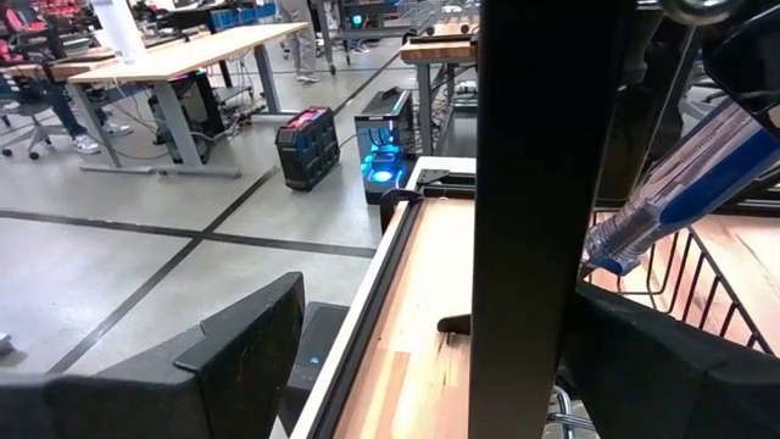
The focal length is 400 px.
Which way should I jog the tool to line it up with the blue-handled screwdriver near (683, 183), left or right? It's right for the blue-handled screwdriver near (683, 183).
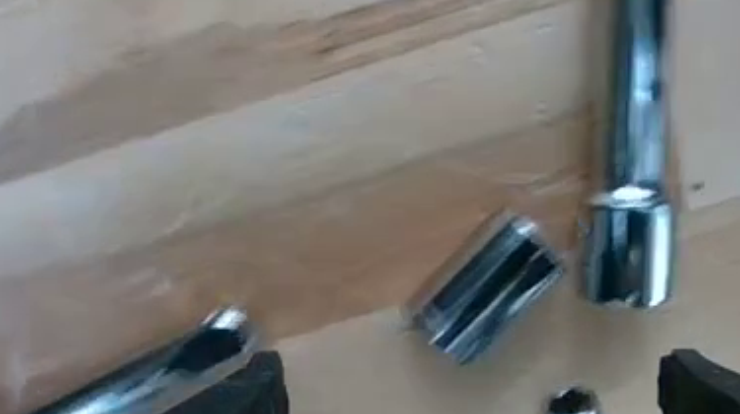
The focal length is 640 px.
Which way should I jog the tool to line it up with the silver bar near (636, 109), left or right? It's right for the silver bar near (636, 109).
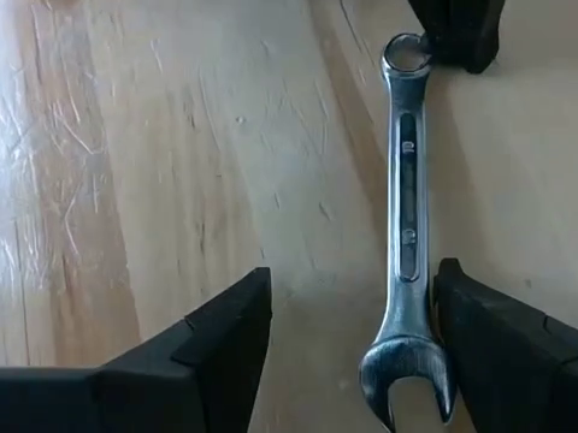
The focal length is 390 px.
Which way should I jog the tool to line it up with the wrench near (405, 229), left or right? It's right for the wrench near (405, 229).
